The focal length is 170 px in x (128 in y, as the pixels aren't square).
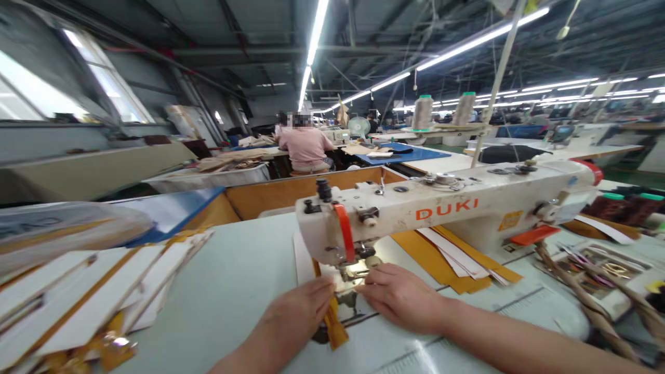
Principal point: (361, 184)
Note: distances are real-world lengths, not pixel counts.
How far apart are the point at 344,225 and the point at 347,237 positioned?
19 mm

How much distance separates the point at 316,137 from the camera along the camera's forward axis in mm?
1497

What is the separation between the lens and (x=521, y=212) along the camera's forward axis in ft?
0.985

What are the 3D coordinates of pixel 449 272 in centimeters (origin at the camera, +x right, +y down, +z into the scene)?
(15.7, 21.0, 30.0)

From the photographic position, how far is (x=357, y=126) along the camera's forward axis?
229.8cm

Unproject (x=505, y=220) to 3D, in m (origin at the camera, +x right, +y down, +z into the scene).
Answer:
(0.260, 0.088, 0.301)

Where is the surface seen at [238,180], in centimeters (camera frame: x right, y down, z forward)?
(-92.1, -3.7, 125.2)

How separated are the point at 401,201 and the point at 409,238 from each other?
0.226m

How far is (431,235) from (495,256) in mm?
128

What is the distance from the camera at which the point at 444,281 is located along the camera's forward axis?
29.0 centimetres

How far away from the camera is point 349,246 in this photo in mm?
174

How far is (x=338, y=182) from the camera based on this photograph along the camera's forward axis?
3.414 ft

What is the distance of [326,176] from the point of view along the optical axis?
1.021 meters

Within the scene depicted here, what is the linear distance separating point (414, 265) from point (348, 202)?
0.242 meters

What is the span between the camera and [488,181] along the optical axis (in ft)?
0.869

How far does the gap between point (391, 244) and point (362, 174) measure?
738 mm

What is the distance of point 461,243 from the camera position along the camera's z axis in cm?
34.8

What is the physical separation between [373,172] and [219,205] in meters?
0.879
